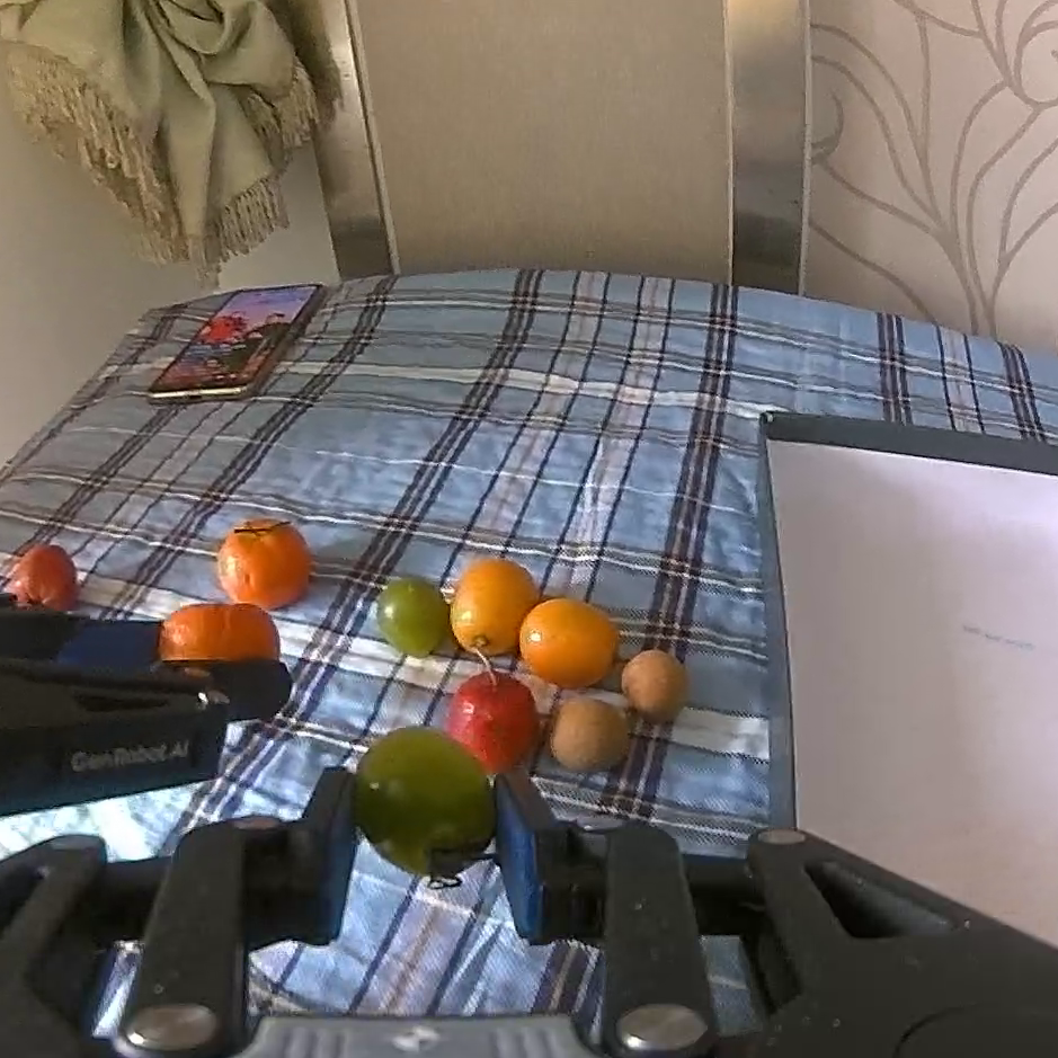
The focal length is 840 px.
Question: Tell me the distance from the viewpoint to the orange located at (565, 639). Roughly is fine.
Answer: 28 cm

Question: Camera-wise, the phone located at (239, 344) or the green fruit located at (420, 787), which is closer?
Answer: the green fruit

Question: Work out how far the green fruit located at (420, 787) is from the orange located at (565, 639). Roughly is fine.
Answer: 16 cm

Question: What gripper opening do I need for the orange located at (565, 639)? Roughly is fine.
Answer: 3 cm

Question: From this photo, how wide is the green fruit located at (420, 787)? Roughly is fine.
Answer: 2 cm

